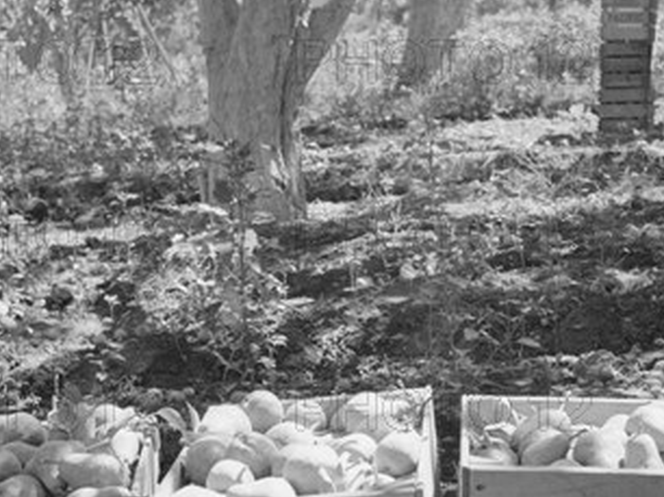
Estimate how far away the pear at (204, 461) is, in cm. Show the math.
Endpoints: (223, 434), (185, 482)
True size ≈ 13.6 cm
Apparent size = √((223 - 185)² + (482 - 434)²) = 61 px
Focal length ≈ 1620 px
Distance from the camera = focal length × true size / apparent size = 1620 × 13.6 / 61 = 361.2 cm
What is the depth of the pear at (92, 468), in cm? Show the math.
Endpoints: (58, 472), (126, 469)
True size ≈ 14.8 cm
Apparent size = √((126 - 58)² + (472 - 469)²) = 68 px
Distance from the camera = focal length × true size / apparent size = 1620 × 14.8 / 68 = 352.6 cm
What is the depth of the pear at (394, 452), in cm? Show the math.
Endpoints: (397, 431), (397, 479)
True size ≈ 10.6 cm
Apparent size = 479 - 431 = 48 px
Distance from the camera = focal length × true size / apparent size = 1620 × 10.6 / 48 = 357.8 cm
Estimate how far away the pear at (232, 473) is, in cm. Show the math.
Endpoints: (205, 485), (248, 466)
True size ≈ 10.3 cm
Apparent size = √((248 - 205)² + (485 - 466)²) = 47 px
Distance from the camera = focal length × true size / apparent size = 1620 × 10.3 / 47 = 355.0 cm
